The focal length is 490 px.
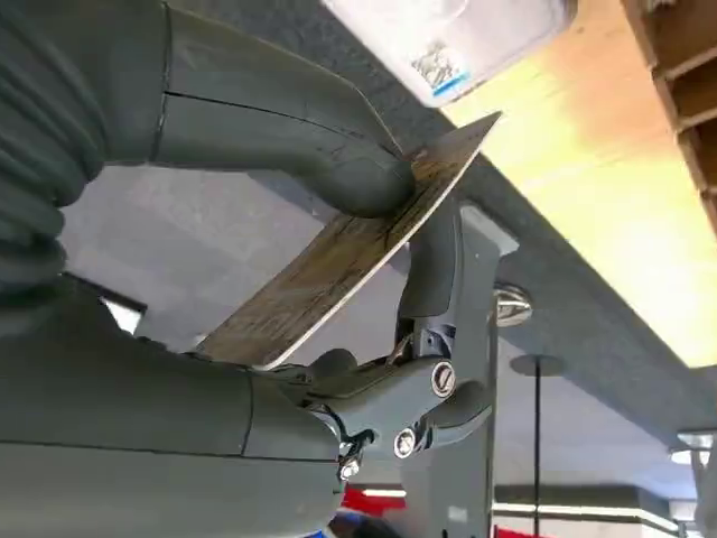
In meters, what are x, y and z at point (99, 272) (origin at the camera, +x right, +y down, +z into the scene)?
(-1.263, 0.019, 2.461)

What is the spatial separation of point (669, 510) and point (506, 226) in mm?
4523

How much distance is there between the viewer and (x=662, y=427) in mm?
2911

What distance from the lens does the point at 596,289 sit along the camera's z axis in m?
1.75

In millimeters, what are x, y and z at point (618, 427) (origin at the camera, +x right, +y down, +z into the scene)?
(1715, 1044, 3047)

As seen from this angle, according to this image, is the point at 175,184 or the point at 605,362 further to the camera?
the point at 605,362

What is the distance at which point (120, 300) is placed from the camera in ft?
8.77

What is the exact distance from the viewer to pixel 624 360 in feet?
7.25

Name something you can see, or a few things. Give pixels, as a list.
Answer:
- card [366,240]

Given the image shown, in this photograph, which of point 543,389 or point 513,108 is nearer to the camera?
point 513,108

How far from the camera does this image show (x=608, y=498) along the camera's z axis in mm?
4365

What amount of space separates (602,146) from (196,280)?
7.327 feet

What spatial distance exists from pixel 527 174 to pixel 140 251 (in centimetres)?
214.1

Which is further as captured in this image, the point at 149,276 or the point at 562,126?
the point at 149,276

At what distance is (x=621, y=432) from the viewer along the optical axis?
309.4cm

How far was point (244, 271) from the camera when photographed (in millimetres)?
2166

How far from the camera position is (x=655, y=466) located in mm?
3668

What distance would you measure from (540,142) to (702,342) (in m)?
0.34
